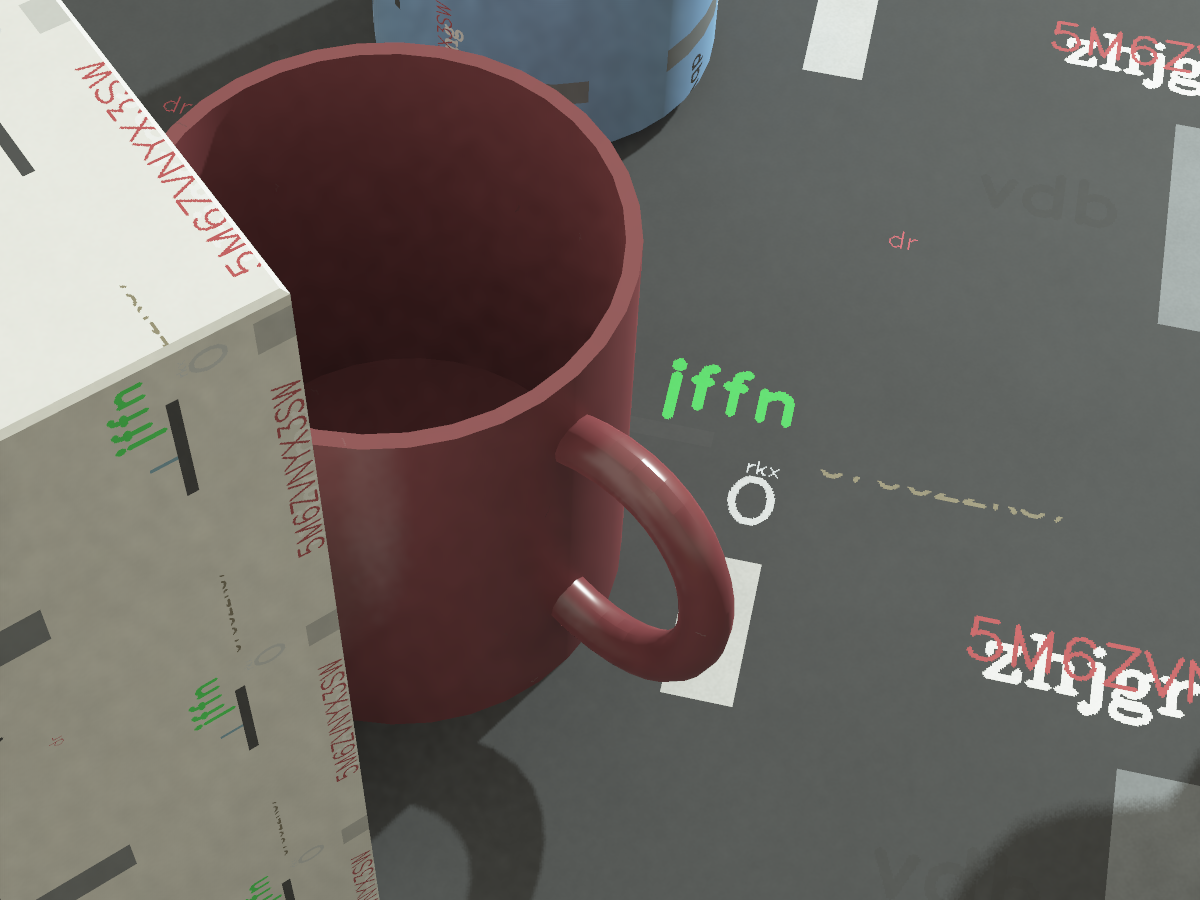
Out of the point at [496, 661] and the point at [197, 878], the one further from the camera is the point at [496, 661].
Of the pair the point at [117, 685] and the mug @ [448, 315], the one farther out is the mug @ [448, 315].
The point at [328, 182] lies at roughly 42.1 cm from the camera.
